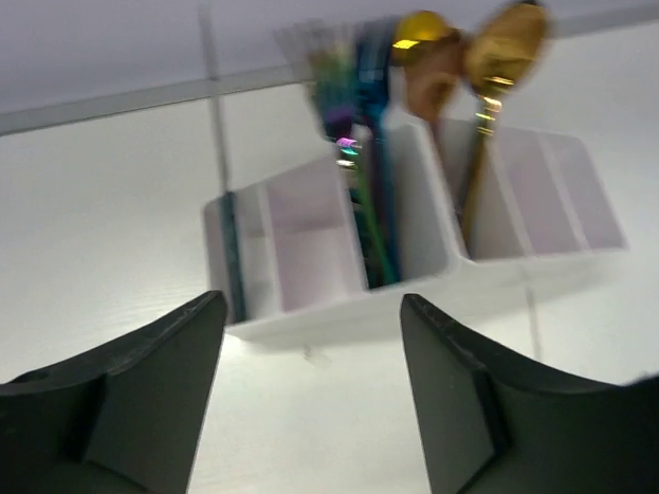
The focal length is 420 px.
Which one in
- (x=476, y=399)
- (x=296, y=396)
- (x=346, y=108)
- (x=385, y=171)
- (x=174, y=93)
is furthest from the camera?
(x=174, y=93)

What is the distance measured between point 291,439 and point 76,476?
0.28m

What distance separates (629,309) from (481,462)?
361 mm

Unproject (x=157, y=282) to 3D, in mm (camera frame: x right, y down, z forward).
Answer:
(-148, 31, 354)

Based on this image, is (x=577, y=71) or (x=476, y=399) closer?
(x=476, y=399)

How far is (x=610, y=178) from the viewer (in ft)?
1.27

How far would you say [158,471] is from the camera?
9.1 cm

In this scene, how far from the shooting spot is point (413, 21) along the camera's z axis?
219mm

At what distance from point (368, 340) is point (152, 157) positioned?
26.1 centimetres

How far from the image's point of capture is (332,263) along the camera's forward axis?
1.125 feet

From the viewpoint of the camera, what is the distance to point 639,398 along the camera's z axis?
40mm

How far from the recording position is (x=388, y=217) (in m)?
0.26

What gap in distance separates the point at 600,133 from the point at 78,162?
502mm

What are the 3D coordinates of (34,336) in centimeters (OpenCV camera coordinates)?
(-24.7, 7.5, 33.9)

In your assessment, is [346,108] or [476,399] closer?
[476,399]

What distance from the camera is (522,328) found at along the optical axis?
34.4 centimetres

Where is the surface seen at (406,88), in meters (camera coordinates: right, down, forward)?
(0.042, -0.087, 0.228)

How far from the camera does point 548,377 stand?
72 millimetres

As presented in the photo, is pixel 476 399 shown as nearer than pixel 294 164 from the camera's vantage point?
Yes

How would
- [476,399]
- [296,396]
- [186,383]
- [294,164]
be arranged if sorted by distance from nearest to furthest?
[476,399] < [186,383] < [296,396] < [294,164]

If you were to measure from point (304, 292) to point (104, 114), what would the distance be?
0.888 feet

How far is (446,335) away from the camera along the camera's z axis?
0.10 m

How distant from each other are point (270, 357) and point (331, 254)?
98 mm
